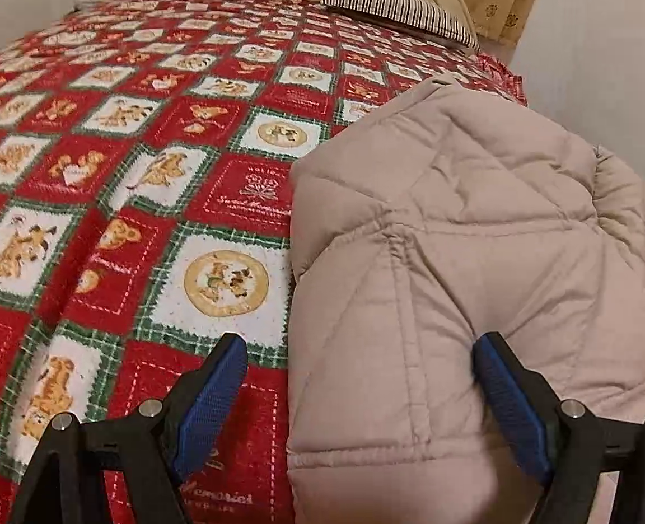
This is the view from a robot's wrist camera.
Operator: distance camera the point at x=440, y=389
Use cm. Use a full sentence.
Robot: The depth of the point at x=440, y=389 is 10 cm.
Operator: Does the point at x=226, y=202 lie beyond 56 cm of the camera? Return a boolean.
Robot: False
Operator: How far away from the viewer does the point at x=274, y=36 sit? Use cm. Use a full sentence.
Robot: In camera coordinates, the point at x=274, y=36 has a depth of 62 cm.
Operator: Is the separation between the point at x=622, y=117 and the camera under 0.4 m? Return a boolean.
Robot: False
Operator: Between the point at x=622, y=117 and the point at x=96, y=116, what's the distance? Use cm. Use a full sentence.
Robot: As the crow flies, the point at x=622, y=117 to the point at x=96, y=116 is 195 cm.
